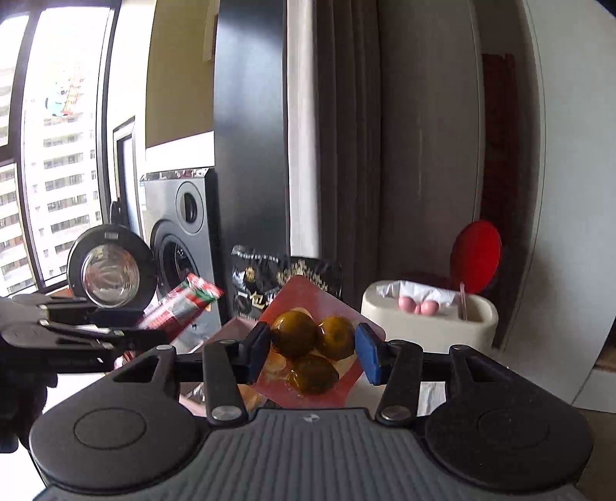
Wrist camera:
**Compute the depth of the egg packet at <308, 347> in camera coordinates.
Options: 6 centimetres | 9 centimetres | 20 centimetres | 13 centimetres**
13 centimetres

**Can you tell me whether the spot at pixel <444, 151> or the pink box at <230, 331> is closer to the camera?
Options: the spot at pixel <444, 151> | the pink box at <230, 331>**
the pink box at <230, 331>

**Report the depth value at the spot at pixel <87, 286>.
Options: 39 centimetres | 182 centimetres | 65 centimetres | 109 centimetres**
109 centimetres

